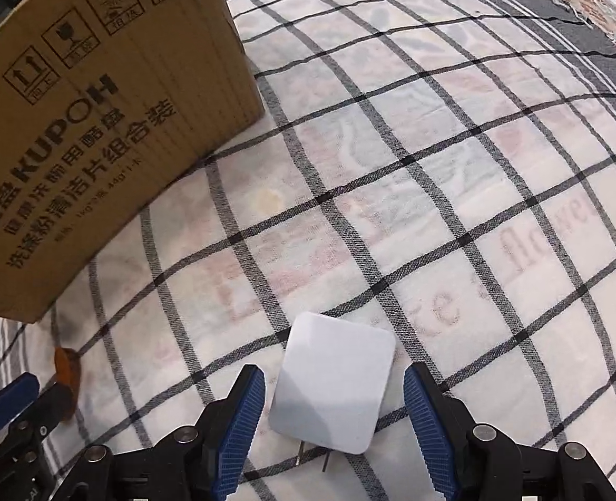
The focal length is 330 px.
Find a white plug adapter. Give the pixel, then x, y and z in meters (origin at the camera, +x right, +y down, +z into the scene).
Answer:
(334, 387), at (0.010, 0.055, 0.122)

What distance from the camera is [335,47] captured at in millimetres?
216

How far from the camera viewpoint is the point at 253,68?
220mm

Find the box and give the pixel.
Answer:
(65, 135)

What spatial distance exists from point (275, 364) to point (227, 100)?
0.144 m

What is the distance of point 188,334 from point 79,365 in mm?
93

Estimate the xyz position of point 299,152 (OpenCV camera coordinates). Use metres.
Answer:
(-0.006, -0.058, 0.186)

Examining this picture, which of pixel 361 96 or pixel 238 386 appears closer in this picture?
pixel 238 386

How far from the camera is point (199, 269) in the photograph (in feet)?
0.565

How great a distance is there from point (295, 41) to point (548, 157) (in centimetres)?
20.7

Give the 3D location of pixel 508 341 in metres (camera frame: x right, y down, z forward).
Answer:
(0.099, 0.043, 0.135)

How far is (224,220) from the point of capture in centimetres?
17.9

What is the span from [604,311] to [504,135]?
0.126m

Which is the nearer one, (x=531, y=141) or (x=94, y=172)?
(x=94, y=172)

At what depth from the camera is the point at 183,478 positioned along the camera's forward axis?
0.185ft

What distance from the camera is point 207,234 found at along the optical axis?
17.8 centimetres

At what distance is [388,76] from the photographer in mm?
198

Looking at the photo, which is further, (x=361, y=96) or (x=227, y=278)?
(x=361, y=96)

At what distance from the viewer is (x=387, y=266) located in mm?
157
